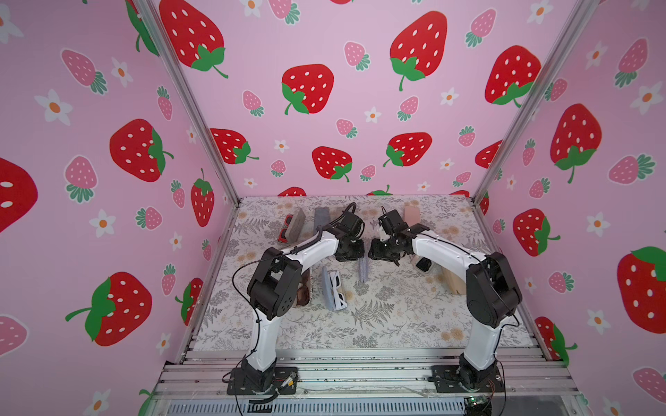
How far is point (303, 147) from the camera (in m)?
1.058
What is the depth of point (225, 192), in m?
1.194
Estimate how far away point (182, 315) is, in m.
0.864
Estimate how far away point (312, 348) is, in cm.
81.8
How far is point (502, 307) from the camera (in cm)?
50.8
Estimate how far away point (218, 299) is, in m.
0.919
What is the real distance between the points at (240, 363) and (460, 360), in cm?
58.6
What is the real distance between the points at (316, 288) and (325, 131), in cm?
61.5
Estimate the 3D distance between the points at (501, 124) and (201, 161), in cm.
120.6
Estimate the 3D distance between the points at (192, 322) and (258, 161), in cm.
68.0
